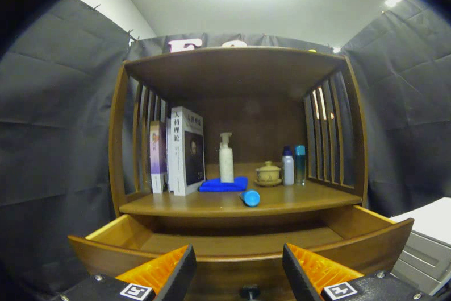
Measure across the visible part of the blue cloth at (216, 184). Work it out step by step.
Physical span ≈ 13.2 cm
Opposite edges: (201, 184), (246, 184)
Apparent span = 246 − 201 = 45 px
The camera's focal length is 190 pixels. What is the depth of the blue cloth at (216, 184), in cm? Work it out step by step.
Depth = focal length × physical span / apparent span = 190 × 13.2 / 45 = 55.7 cm
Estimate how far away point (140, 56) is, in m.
1.037
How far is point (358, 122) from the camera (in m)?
0.331
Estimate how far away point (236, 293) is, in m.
0.150
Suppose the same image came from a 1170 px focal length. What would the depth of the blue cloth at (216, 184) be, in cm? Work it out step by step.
Depth = focal length × physical span / apparent span = 1170 × 13.2 / 45 = 343.2 cm
